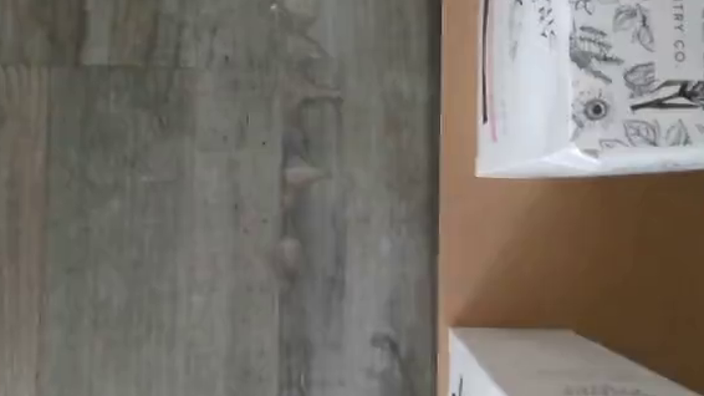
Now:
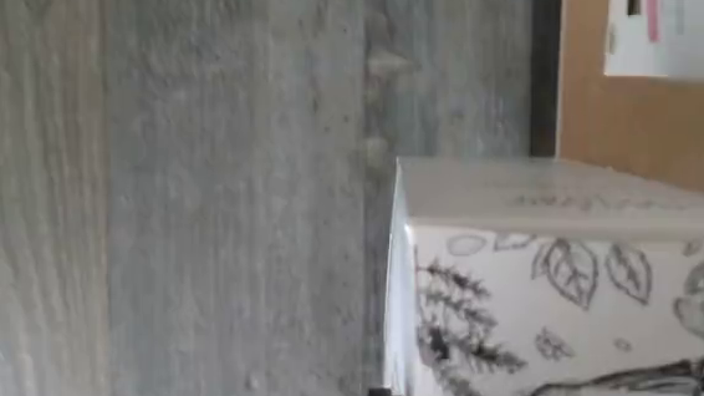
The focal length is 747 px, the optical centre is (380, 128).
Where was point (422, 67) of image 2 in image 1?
[332, 176]
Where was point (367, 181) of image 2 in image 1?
[282, 280]
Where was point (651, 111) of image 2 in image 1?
[517, 208]
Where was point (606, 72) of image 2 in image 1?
[477, 174]
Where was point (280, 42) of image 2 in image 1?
[206, 155]
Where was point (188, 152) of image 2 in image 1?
[118, 254]
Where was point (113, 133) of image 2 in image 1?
[51, 238]
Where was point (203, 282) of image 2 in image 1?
[126, 378]
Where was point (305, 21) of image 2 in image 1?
[229, 137]
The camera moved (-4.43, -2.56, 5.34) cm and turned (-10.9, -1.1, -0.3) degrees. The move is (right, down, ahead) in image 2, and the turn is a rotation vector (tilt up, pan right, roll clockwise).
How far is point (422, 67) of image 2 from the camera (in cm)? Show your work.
Match in image 1: (332, 176)
Lens distortion: small
Without the rotation = (332, 176) rotated by (10.9, 1.1, 0.3) degrees = (346, 33)
Shift in x = 346 - 422 = -76 px
Pixels from centre = 346 - 380 = -34 px
Depth = (focal length × move right - pixels from centre × move ahead) / shift = (747 × (-4.43) - (-34) × 5.34) / (-76) = (-3309.21 - (-181.56)) / (-76) = -3127.65 / (-76) = 41.2 cm
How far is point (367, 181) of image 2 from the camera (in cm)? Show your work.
Match in image 1: (282, 280)
Lens distortion: small
Without the rotation = (282, 280) rotated by (10.9, 1.1, 0.3) degrees = (298, 135)
Shift in x = 298 - 367 = -69 px
Pixels from centre = 298 - 380 = -82 px
Depth = (focal length × move right - pixels from centre × move ahead) / shift = (747 × (-4.43) - (-82) × 5.34) / (-69) = (-3309.21 - (-437.88)) / (-69) = -2871.33 / (-69) = 41.6 cm
